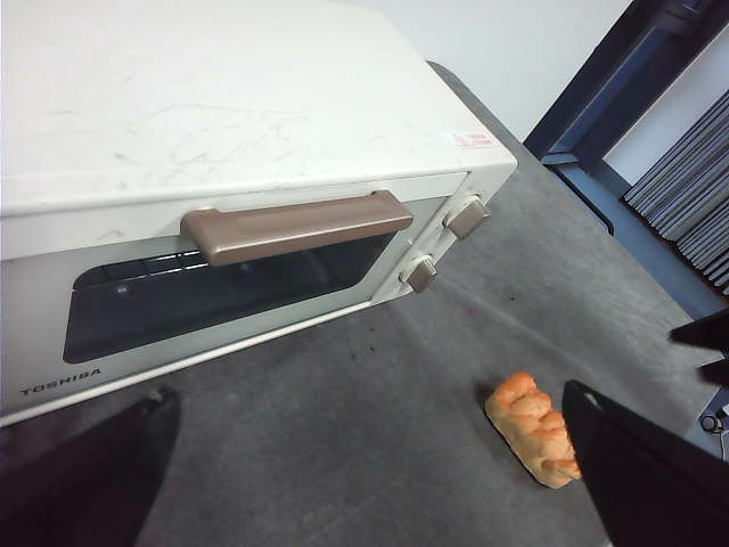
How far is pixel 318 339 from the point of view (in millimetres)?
470

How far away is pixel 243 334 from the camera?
0.385 metres

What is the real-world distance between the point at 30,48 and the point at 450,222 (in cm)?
29.1

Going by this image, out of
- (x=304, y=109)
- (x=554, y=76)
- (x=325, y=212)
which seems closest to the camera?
(x=325, y=212)

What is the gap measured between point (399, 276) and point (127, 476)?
0.376 m

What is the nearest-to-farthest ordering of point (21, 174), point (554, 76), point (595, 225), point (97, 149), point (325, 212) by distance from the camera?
point (21, 174), point (97, 149), point (325, 212), point (595, 225), point (554, 76)

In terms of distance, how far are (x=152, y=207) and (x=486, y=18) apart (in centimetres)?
104.4

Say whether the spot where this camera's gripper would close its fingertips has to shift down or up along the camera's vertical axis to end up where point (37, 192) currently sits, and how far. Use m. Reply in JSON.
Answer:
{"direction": "up", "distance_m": 0.059}

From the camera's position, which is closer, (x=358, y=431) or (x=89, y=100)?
(x=89, y=100)

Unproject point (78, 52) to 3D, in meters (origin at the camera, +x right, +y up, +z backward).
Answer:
(-0.138, 0.104, -0.243)

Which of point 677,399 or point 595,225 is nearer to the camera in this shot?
point 677,399

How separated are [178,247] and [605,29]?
4.916 feet

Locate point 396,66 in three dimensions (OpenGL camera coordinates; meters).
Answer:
(0.019, 0.164, -0.410)

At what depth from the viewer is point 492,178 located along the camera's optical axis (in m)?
0.402

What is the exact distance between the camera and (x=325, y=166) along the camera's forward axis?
27.7 centimetres

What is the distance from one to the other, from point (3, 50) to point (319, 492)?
0.323m

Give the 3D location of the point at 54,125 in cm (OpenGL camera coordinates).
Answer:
(-12.7, 5.9, -20.7)

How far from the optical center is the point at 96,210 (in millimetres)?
200

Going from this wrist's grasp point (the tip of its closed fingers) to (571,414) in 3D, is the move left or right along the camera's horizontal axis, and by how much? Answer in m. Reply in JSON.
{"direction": "right", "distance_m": 0.042}

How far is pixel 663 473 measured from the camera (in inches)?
3.25

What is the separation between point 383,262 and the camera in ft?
1.401

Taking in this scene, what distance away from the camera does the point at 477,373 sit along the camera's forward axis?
0.540m

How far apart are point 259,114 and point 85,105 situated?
8.5cm

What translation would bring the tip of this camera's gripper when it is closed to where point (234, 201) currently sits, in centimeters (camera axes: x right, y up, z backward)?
(-6.6, 6.4, -11.8)

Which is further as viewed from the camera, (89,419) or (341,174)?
(89,419)

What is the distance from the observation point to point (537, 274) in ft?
2.375

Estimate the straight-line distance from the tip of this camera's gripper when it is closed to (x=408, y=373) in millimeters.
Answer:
379
